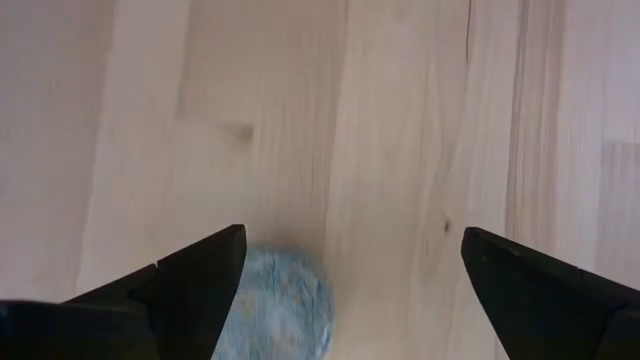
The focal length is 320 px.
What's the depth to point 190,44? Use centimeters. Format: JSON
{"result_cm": 19.0}
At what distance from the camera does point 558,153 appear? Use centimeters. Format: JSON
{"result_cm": 17.2}
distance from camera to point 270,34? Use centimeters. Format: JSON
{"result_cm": 18.7}
